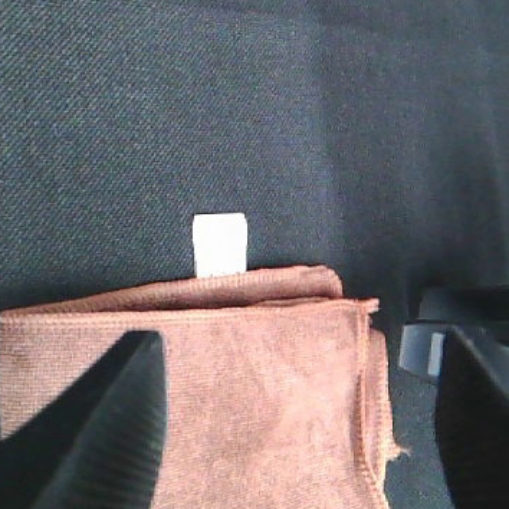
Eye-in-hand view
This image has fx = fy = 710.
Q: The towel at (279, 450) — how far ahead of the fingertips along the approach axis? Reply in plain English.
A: Counting only the direction the gripper points, the towel at (279, 450) is ahead of the jaw tips by 0.155 meters.
